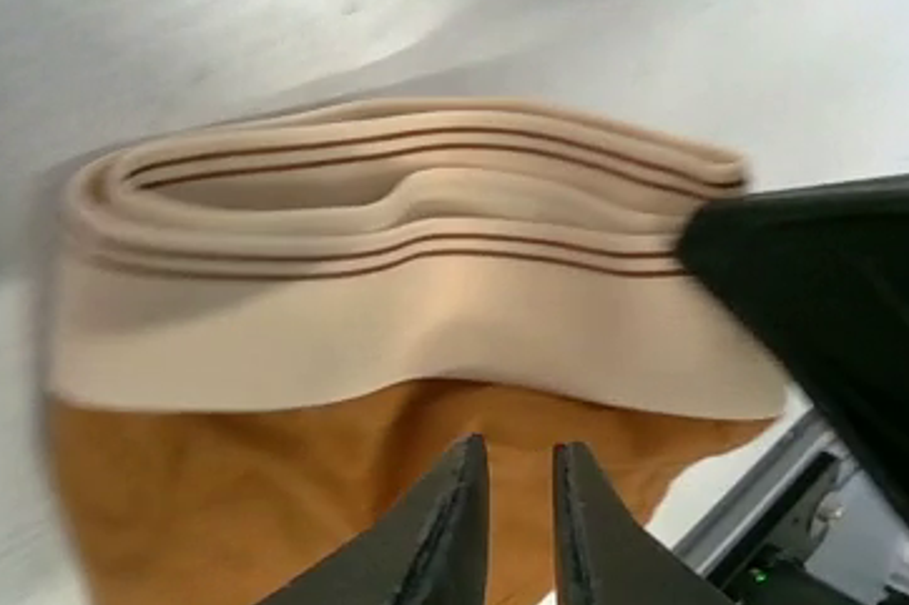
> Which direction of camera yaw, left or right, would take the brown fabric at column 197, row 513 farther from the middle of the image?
right
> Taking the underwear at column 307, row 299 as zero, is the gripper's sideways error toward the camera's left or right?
right
